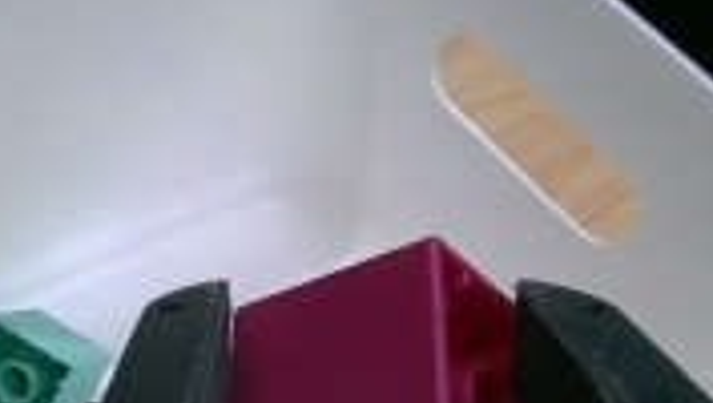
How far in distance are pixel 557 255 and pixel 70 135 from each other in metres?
0.155

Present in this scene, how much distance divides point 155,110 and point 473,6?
0.104 m

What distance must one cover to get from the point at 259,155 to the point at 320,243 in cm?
4.2

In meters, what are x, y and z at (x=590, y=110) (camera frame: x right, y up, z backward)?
(0.066, 0.025, -0.259)

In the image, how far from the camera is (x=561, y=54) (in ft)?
0.851

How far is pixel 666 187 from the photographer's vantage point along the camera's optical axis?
0.814ft

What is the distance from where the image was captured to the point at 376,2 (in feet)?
0.965

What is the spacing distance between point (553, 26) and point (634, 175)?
0.048 meters

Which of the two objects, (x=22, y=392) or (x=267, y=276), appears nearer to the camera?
(x=22, y=392)

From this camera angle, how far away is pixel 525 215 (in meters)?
0.285

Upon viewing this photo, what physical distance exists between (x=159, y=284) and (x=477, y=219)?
0.374 feet

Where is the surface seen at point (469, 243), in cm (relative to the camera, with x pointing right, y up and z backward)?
(3.8, -1.5, -30.4)

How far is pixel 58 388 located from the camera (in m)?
0.252

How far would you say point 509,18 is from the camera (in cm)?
26.8

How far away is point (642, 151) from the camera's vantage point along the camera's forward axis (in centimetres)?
25.0

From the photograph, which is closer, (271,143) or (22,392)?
(22,392)

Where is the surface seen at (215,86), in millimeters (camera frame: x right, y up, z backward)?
(-47, 38, -295)

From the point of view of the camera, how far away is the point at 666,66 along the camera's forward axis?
0.238m

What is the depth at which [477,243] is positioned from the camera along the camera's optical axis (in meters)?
0.302

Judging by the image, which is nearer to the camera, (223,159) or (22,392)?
(22,392)

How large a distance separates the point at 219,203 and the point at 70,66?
0.336ft
